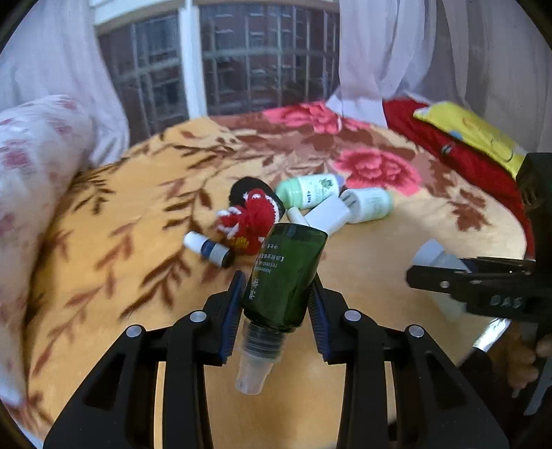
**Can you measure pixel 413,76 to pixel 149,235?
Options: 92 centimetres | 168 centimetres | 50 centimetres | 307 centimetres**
92 centimetres

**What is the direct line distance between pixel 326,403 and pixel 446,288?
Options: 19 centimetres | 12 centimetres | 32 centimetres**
12 centimetres

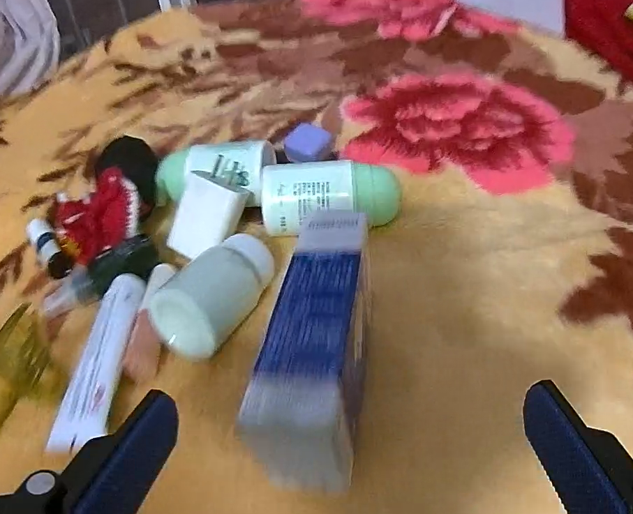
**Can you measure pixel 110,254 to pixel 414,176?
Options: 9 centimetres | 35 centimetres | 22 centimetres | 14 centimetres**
22 centimetres

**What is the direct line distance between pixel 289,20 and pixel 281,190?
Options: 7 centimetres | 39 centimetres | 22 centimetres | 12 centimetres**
39 centimetres

